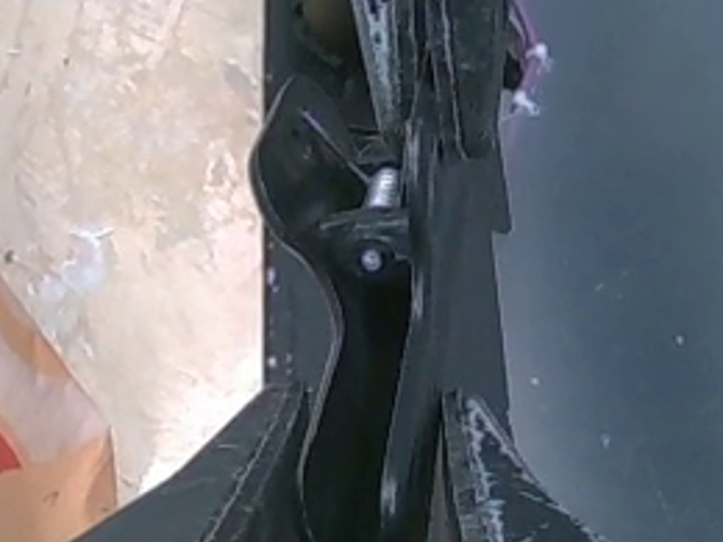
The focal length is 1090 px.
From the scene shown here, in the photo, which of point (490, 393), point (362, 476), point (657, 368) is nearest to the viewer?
point (362, 476)

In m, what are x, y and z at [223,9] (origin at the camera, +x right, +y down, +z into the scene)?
(-0.072, -0.139, 0.575)

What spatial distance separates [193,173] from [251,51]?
0.273 ft

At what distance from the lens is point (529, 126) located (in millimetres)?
580

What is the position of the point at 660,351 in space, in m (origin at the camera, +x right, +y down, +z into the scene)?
(0.149, 0.040, 0.535)

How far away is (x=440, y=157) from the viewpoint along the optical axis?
0.14 m

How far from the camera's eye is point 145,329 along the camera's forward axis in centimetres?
48.2

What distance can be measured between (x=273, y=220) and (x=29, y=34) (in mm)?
442

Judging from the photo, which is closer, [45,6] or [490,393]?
[490,393]

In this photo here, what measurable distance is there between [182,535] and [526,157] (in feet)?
1.62

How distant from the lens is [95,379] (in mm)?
466

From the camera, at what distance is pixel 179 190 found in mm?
518

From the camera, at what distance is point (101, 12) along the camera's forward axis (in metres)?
0.55

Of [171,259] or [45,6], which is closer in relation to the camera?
[171,259]

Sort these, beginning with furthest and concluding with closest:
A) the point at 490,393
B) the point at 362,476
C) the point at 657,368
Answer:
the point at 657,368 → the point at 490,393 → the point at 362,476

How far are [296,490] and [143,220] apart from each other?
0.40 meters

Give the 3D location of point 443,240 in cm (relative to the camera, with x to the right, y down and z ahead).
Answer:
(1.0, -0.4, 13.6)

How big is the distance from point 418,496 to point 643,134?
513 mm

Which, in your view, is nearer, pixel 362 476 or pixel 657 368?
pixel 362 476

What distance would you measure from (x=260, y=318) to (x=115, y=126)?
0.12 meters

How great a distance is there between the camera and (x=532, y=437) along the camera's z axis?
0.49 m

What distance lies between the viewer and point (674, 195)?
1.916ft

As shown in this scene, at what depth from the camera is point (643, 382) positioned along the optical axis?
1.719 ft
